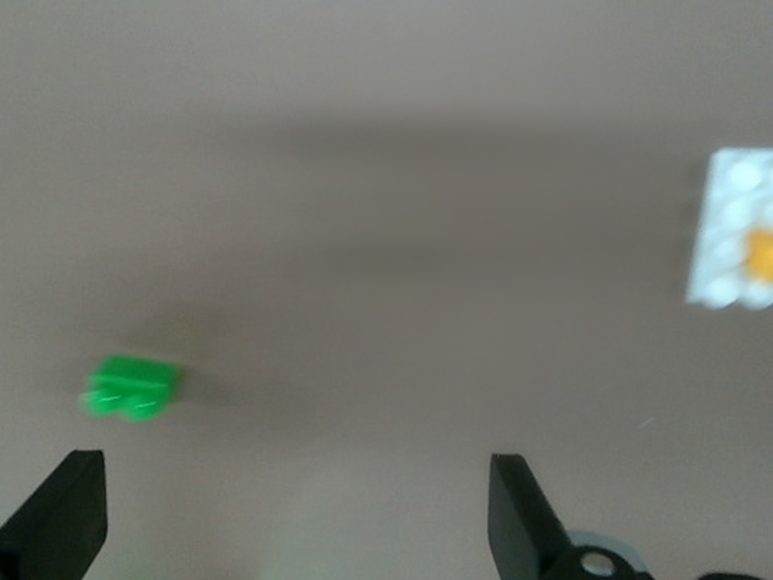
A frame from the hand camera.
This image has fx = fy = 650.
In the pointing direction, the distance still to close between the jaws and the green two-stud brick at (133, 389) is 39 cm.
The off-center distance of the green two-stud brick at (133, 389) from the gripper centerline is 17 cm left.
